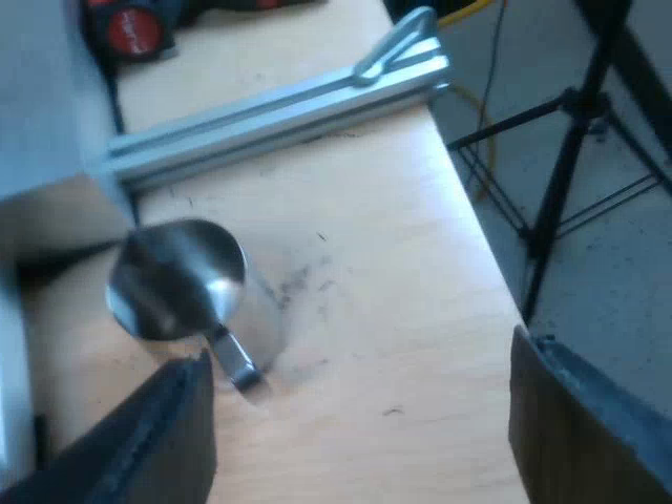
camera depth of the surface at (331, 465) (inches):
14
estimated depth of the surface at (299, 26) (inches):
20
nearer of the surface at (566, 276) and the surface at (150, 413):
surface at (150, 413)
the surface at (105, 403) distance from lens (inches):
15
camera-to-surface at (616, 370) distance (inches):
45
